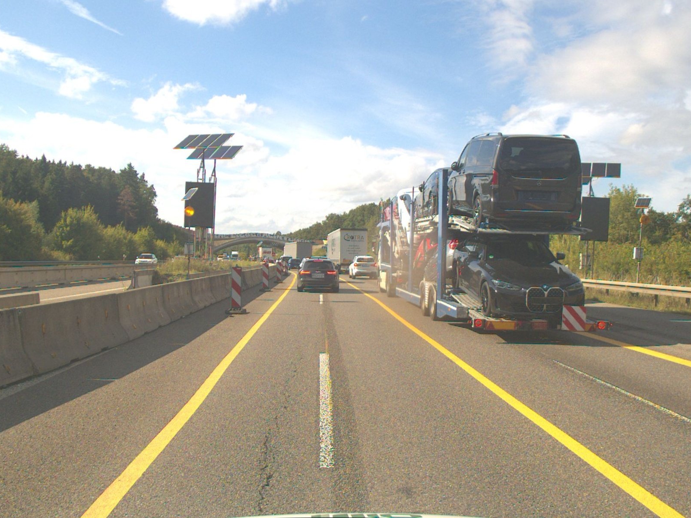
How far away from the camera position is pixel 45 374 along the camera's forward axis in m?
8.80

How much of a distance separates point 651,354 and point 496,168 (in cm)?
412

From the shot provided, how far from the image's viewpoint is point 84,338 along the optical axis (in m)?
10.3

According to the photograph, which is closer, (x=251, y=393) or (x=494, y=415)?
(x=494, y=415)

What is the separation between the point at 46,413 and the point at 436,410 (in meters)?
3.82

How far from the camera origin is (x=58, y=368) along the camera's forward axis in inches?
357

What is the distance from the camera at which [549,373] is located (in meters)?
9.60

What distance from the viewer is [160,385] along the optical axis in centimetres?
818

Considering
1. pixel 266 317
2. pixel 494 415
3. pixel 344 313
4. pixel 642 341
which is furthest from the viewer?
pixel 344 313

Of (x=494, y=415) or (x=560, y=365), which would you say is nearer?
(x=494, y=415)

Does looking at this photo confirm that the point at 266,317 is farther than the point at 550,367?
Yes

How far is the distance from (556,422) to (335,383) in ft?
9.21

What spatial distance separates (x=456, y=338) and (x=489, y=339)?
0.64 m

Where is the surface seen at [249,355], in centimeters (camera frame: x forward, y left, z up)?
(1066, 148, -141)

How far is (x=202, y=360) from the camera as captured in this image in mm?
10152

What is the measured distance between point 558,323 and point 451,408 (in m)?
6.43

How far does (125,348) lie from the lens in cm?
1143

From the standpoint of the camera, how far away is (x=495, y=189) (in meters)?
13.2

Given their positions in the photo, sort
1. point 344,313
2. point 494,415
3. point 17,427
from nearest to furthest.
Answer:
1. point 17,427
2. point 494,415
3. point 344,313

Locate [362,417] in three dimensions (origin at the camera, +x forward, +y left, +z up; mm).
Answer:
(6617, -161, -1427)

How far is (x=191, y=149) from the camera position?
3324 centimetres

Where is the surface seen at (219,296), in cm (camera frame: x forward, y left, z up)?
(2291, 417, -119)

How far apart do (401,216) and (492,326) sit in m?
14.6
